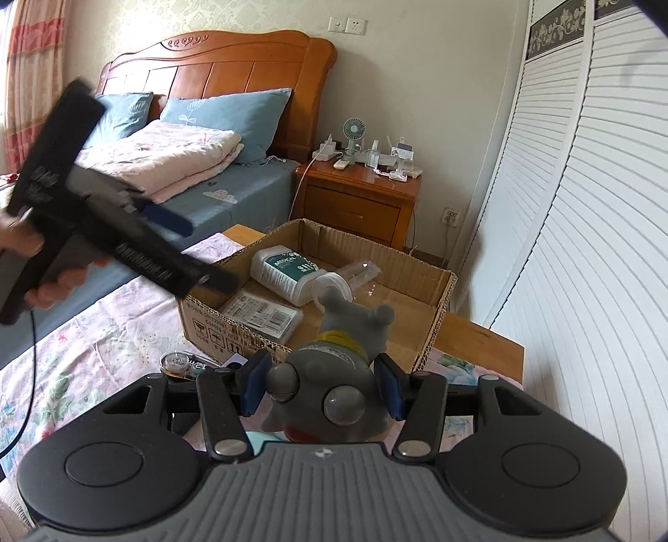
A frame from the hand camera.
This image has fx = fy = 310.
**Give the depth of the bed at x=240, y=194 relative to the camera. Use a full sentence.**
Relative to the camera, the bed at x=240, y=194 sits at a depth of 951 mm.

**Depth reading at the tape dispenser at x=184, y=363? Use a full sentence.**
Looking through the camera, the tape dispenser at x=184, y=363 is about 301 mm away.

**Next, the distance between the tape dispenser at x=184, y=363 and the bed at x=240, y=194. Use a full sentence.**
The tape dispenser at x=184, y=363 and the bed at x=240, y=194 are 759 mm apart.

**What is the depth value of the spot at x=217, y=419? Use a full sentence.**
In this image, the depth of the spot at x=217, y=419 is roughly 67 mm.

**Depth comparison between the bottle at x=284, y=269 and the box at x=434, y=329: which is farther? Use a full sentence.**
Given the bottle at x=284, y=269 and the box at x=434, y=329, the farther one from the lens is the bottle.

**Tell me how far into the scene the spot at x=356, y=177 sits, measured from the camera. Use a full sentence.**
The spot at x=356, y=177 lies at roughly 1137 mm from the camera.

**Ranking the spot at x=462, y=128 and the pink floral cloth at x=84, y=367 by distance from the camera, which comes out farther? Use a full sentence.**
Between the spot at x=462, y=128 and the pink floral cloth at x=84, y=367, the one lying at greater depth is the spot at x=462, y=128.

